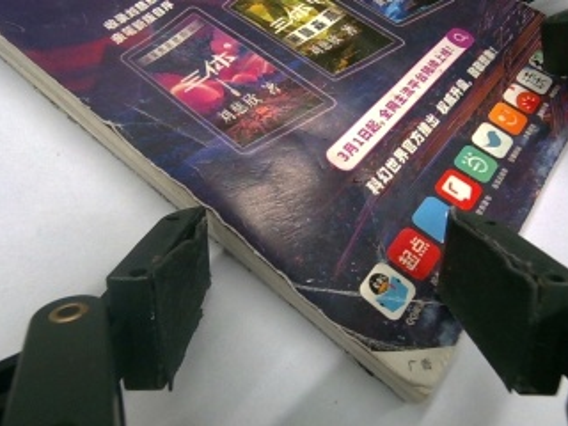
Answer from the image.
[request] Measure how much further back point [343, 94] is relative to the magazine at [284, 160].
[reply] 0.8 inches
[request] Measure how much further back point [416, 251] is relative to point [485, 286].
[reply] 0.9 inches
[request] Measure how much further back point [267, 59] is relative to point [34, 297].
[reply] 1.4 inches
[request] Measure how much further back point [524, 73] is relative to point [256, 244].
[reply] 2.2 inches
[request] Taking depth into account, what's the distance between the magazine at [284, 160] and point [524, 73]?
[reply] 4.4 inches
